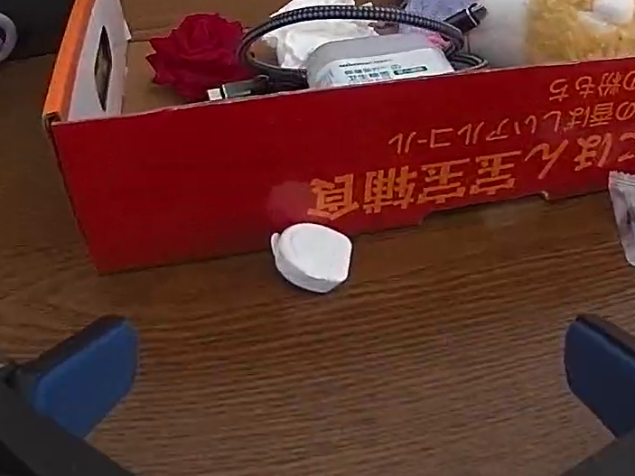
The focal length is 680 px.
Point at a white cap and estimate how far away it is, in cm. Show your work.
Location: (313, 257)
Endpoints: (274, 258), (351, 258)
Size in pixels = 351 - 274 = 77 px
Physical size ≈ 2.8 cm
Distance = focal length · physical size / size in pixels = 680 · 2.8 / 77 = 24.7 cm
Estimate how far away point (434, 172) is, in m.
0.255
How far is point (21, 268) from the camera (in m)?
0.248
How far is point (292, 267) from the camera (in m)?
0.237
